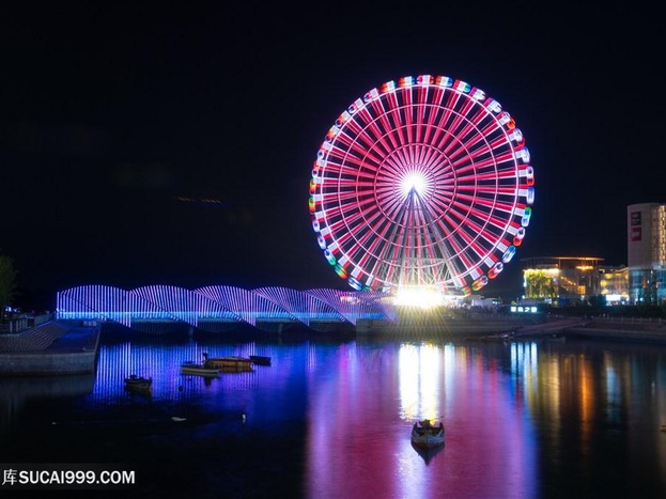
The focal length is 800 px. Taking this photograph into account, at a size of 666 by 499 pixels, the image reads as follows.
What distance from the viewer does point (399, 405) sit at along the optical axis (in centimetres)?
2955

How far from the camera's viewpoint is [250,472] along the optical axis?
19.2 meters

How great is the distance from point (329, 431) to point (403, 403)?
6155mm

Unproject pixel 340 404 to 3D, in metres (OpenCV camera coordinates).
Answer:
(0.28, 5.72, 29.71)

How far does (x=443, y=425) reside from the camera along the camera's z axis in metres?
24.4

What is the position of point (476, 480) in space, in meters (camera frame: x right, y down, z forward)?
(3.34, 5.38, 18.83)

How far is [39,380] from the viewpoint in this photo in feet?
105

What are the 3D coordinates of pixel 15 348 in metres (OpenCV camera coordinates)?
(-13.42, 4.20, 33.80)

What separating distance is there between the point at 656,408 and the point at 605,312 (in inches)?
1738

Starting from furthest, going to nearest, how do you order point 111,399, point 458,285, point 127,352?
point 458,285 > point 127,352 > point 111,399

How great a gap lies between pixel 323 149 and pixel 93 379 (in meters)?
26.4

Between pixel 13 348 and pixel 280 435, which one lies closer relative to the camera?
pixel 280 435

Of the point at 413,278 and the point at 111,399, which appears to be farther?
the point at 413,278

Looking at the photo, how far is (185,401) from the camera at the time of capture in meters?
29.7

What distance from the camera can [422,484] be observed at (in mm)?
18430

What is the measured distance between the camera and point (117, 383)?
3378 centimetres

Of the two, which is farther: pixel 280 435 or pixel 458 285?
pixel 458 285

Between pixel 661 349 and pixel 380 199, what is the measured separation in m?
20.6

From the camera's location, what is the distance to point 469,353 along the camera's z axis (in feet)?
168

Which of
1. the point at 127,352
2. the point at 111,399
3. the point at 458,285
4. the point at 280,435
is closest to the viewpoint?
the point at 280,435

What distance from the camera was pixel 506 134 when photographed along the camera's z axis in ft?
172

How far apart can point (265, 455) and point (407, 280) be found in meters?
42.2

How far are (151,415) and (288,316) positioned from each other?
41.0m
